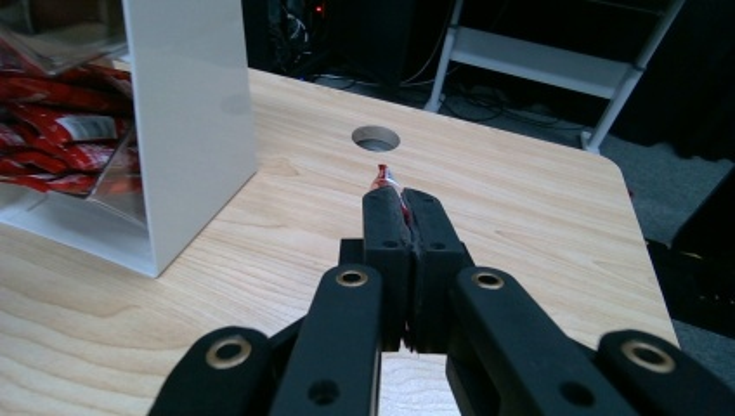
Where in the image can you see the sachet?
[383, 181]

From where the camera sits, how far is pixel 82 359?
196mm

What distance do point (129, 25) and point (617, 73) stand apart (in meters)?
1.821

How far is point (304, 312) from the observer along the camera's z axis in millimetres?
230

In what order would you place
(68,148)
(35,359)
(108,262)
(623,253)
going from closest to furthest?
(68,148) < (35,359) < (108,262) < (623,253)

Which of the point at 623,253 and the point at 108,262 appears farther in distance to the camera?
the point at 623,253

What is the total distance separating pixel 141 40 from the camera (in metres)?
0.175

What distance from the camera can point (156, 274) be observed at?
9.29 inches

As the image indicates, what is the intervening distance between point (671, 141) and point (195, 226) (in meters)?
2.373

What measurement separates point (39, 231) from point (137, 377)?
140 millimetres

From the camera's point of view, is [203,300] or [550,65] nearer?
[203,300]

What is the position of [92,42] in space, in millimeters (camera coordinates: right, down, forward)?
(-121, -73, 165)

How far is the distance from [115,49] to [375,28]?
1.503 metres

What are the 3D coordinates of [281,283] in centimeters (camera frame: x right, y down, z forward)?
(-5.5, 4.9, 24.4)

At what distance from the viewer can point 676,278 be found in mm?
1120

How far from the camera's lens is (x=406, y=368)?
210mm

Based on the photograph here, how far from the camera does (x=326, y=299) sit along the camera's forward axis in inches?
2.65

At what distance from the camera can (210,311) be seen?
0.225m
